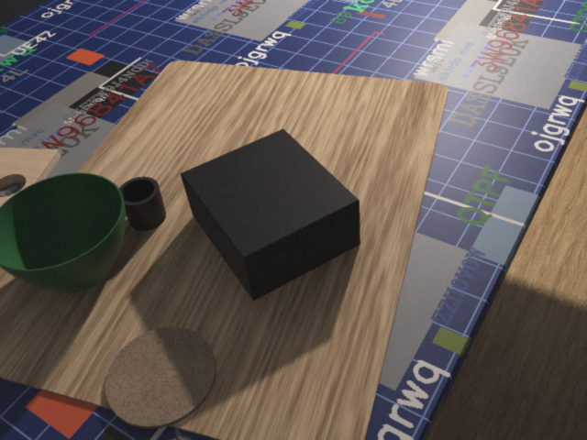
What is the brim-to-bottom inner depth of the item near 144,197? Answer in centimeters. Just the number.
3.3
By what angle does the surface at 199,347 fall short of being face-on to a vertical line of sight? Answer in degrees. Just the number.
0
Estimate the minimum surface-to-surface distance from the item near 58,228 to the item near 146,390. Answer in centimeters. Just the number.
6.6
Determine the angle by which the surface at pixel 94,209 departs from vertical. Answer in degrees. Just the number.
26
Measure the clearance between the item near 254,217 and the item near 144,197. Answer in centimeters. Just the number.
2.6
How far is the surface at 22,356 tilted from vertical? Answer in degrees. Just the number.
90
